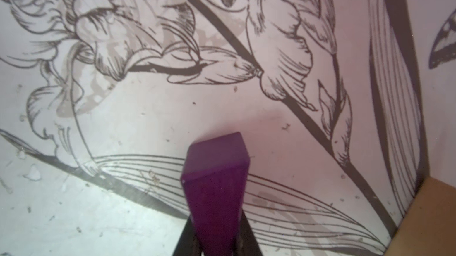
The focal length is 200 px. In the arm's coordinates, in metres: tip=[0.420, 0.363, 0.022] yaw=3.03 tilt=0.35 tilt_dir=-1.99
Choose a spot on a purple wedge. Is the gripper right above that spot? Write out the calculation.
Purple wedge: at (215, 178)
Where the gripper would land: (218, 219)
Gap right in the image ≈ -0.004 m
Gap up in the image ≈ 0.030 m
Image right, in the arm's axes = (cos(yaw), sin(yaw)) = (cos(3.03), sin(3.03)) = (-0.994, 0.111)
Image up, in the arm's axes = (-sin(yaw), cos(yaw)) = (-0.111, -0.994)
Move = gap right × image right + gap up × image up = -0.004 × (-0.994, 0.111) + 0.030 × (-0.111, -0.994) = (0.001, -0.030) m
Goal = tip + move = (0.420, 0.363) + (0.001, -0.030) = (0.421, 0.333) m
Length of the move = √(0.001² + (-0.030)²) = 0.030 m
Lined up (within 0.02 m)? 0.030 ≥ 0.02, so no
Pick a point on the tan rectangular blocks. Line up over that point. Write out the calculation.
Tan rectangular blocks: at (445, 235)
Where the gripper would land: (218, 219)
Gap right in the image ≈ 0.115 m
Gap up in the image ≈ -0.010 m
Image right, in the arm's axes = (cos(yaw), sin(yaw)) = (cos(3.03), sin(3.03)) = (-0.994, 0.111)
Image up, in the arm's axes = (-sin(yaw), cos(yaw)) = (-0.111, -0.994)
Move = gap right × image right + gap up × image up = 0.115 × (-0.994, 0.111) + (-0.010) × (-0.111, -0.994) = (-0.113, 0.023) m
Goal = tip + move = (0.420, 0.363) + (-0.113, 0.023) = (0.307, 0.386) m
Length of the move = √((-0.113)² + 0.023²) = 0.115 m
Lined up before moving (within 0.02 m)? 0.115 ≥ 0.02, so no
